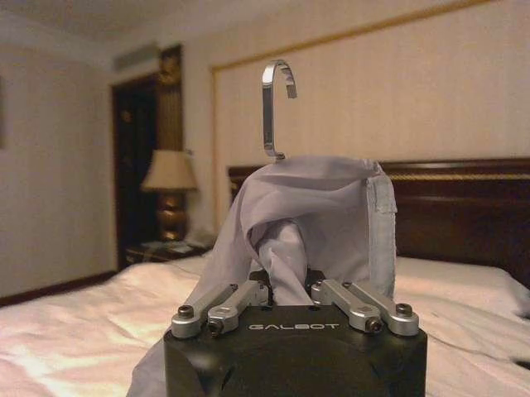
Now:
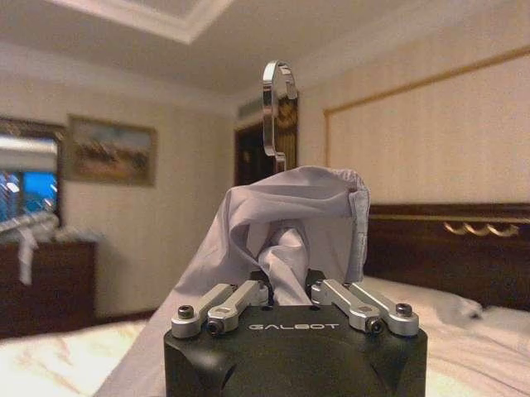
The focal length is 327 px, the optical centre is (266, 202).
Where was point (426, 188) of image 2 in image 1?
[308, 149]
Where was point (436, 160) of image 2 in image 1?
[318, 123]
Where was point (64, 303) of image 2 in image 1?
out of view
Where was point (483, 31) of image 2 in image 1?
[357, 0]
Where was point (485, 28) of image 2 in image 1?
out of view
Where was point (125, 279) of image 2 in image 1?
out of view
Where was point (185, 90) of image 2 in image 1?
[40, 30]
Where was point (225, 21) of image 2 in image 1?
out of view
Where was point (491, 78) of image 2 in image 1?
[364, 46]
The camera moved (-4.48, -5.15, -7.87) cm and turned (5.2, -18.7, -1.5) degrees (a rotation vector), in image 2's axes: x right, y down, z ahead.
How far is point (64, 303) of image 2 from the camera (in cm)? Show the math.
Match in image 1: out of view, so can't triangulate
Depth ~ 254.8 cm
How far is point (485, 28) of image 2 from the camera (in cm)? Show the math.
Match in image 1: out of view, so can't triangulate
Depth ~ 181.4 cm
